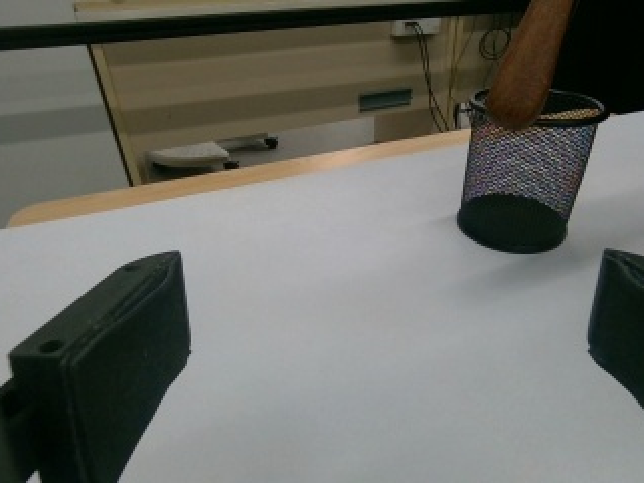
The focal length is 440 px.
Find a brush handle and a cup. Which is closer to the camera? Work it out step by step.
Brush handle: at (516, 97), depth ≈ 23.6 cm
Cup: at (526, 166), depth ≈ 28.6 cm
Depths: 23.6 < 28.6
Closer: brush handle
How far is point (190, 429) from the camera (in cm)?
20.0
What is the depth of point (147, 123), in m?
1.331
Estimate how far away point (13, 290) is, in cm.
29.1
